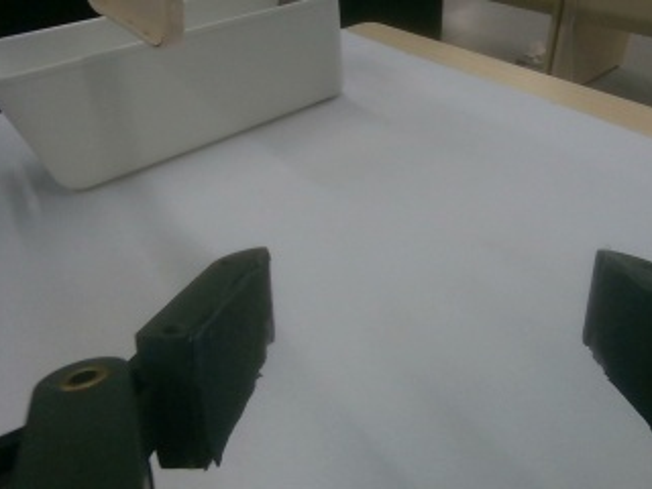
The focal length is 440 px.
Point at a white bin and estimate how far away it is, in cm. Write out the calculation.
Location: (115, 102)
Opposite edges: (10, 120), (339, 49)
Size in pixels = √((339 - 10)² + (120 - 49)²) = 337 px
Real size ≈ 25.8 cm
Distance = focal length · real size / size in pixels = 440 · 25.8 / 337 = 33.7 cm
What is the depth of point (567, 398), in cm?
20.2
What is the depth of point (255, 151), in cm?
37.6
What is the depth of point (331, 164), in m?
0.36
